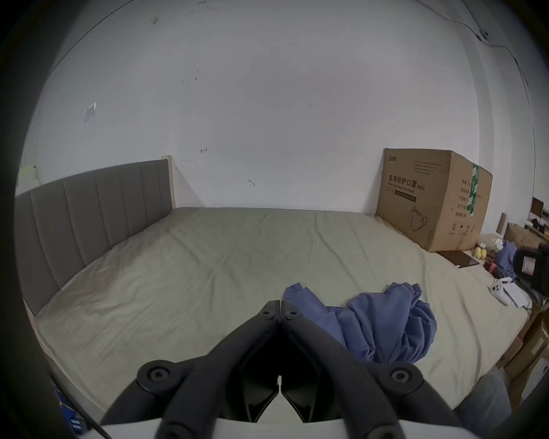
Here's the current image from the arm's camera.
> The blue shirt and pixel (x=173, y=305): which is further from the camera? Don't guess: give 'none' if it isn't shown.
pixel (x=173, y=305)
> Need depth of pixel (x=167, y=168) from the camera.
1.037 m
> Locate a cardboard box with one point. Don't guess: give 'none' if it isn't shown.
(x=430, y=198)
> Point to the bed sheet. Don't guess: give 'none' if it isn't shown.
(x=207, y=263)
